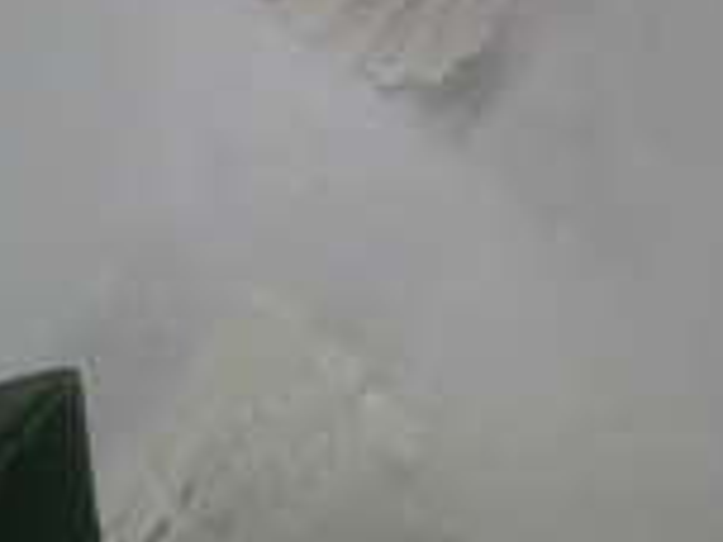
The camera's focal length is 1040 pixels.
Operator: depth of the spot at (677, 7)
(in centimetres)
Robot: That's 26.9 cm.
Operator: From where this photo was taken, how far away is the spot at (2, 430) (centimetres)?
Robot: Estimated at 8.0 cm.
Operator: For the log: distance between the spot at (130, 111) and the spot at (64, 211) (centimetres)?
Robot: Estimated: 2.7 cm.
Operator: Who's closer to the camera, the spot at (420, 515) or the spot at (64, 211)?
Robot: That would be the spot at (420, 515).
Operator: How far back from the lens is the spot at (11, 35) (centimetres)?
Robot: That's 22.1 cm.
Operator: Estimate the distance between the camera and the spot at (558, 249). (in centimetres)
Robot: Looks like 22.3 cm.
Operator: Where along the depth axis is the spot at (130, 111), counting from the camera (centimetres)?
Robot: Estimated at 21.7 cm.
